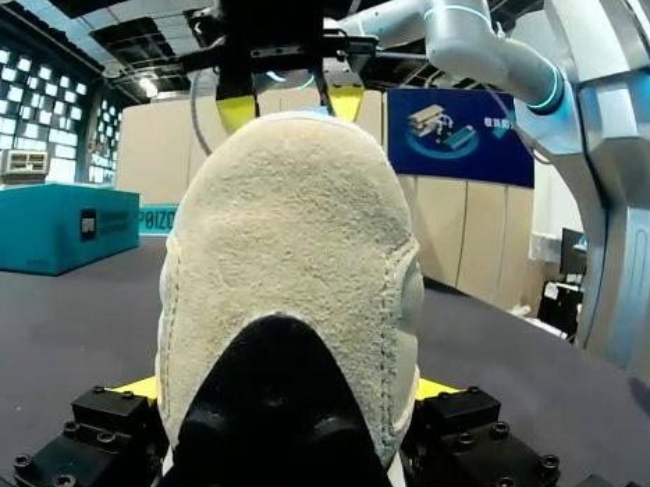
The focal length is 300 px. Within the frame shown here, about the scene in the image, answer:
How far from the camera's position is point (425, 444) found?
2.54 inches

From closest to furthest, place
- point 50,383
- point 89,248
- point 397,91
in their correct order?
point 50,383 < point 89,248 < point 397,91

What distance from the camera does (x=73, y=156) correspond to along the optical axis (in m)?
4.433

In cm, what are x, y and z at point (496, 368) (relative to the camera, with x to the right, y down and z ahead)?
(13.9, 9.4, 19.0)

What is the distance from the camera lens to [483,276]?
7.804 feet

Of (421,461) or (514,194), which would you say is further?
(514,194)

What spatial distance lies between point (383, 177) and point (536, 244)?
3126mm

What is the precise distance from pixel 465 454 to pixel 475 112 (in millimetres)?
2107

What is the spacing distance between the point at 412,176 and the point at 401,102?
1.779 ft

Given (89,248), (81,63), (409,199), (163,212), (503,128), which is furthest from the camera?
(81,63)

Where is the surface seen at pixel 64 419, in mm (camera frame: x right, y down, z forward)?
(-122, 84, 79)

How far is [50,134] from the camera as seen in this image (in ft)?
12.126

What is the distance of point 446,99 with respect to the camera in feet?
5.671

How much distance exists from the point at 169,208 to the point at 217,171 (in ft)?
5.436

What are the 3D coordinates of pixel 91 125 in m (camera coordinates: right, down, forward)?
(-5.118, -2.815, 4.685)

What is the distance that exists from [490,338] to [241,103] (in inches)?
11.43

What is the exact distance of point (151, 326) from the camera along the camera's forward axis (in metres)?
0.213

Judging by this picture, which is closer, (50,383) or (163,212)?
(50,383)

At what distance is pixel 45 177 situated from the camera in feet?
6.454

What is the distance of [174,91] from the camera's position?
552.8 cm

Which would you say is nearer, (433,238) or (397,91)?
(397,91)

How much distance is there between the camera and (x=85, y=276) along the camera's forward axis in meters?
0.323

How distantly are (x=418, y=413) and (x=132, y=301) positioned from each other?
299 mm
